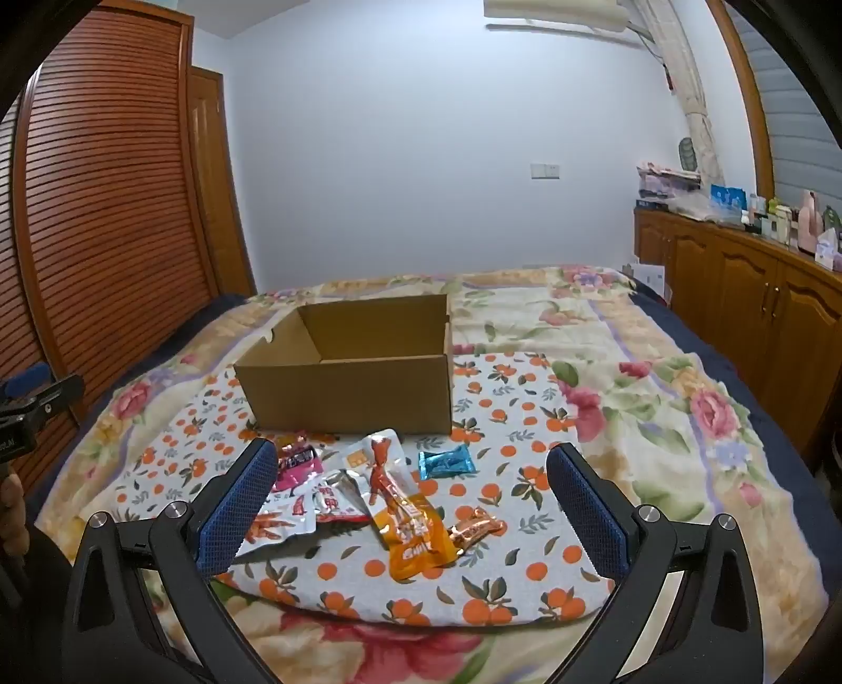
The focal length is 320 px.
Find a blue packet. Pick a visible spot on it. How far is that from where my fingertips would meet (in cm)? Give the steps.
Where the fingertips would meet: pixel (414, 438), depth ≈ 12.9 cm
Blue packet: pixel (446, 461), depth ≈ 36.8 cm
Ahead = object depth − fingertip depth = 36.8 − 12.9 = 23.9 cm
Right of the fingertips ≈ 4.0 cm
Down from the fingertips ≈ 9.7 cm
Total distance = √(ahead² + right² + down²) = √(23.9² + 4.0² + 9.7²) = 26.1 cm
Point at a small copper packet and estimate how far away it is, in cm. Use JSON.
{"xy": [477, 526], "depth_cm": 28.5}
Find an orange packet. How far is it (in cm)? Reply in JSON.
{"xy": [416, 537], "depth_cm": 27.1}
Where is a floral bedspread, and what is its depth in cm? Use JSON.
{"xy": [658, 400], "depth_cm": 42.9}
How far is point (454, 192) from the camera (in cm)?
169.5
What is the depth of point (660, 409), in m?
0.411
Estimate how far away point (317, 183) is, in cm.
175.2
